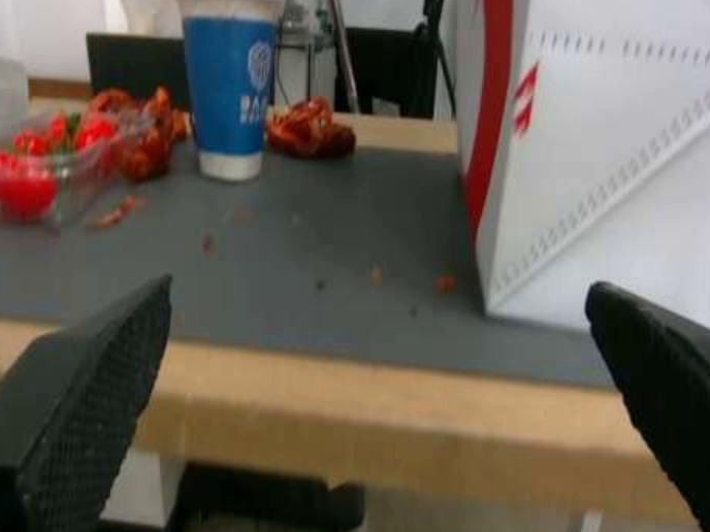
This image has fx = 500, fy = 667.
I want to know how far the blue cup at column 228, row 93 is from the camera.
Roughly 0.398 m from the viewpoint.
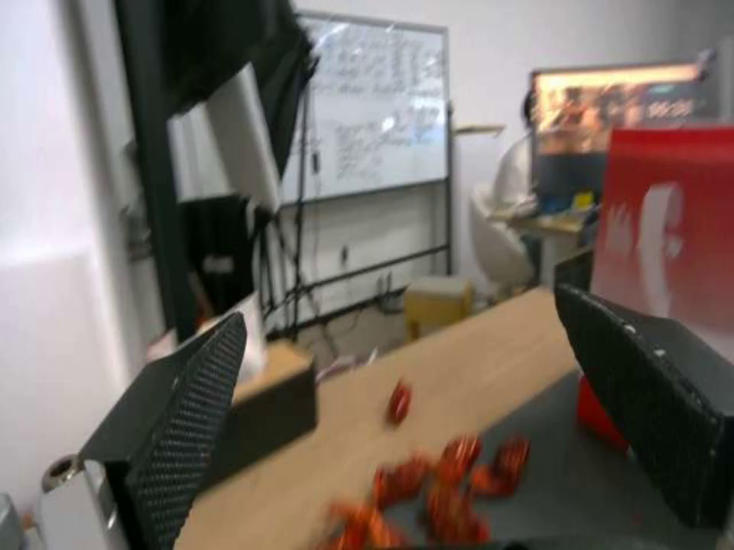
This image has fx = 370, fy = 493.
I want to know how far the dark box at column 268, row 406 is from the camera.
Roughly 0.481 m from the viewpoint.
